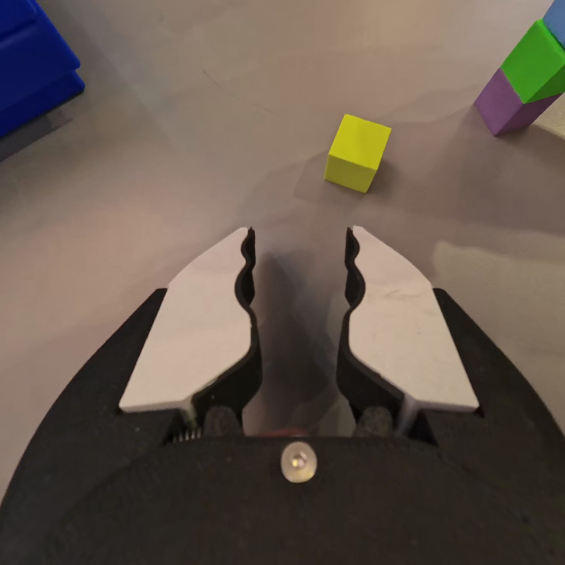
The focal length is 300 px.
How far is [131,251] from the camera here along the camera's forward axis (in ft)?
0.539

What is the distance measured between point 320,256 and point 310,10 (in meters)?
0.172

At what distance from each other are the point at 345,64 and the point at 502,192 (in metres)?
0.124

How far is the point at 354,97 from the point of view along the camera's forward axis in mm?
171

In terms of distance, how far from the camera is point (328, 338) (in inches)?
5.93

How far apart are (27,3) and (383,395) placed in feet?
0.662

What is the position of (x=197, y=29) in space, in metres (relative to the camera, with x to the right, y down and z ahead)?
(-0.056, -0.169, 0.186)

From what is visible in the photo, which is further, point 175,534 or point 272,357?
point 272,357

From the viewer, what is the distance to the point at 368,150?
0.454 feet

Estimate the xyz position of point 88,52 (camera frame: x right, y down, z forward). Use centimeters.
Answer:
(-12.5, -15.0, 18.8)

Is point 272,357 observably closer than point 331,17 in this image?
Yes

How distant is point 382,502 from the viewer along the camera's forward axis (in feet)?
0.155

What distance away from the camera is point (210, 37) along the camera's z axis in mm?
185

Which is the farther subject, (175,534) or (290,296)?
(290,296)

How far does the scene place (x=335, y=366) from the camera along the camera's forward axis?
148 millimetres

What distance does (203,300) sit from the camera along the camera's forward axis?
8.9cm

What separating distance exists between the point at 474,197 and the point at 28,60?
237mm

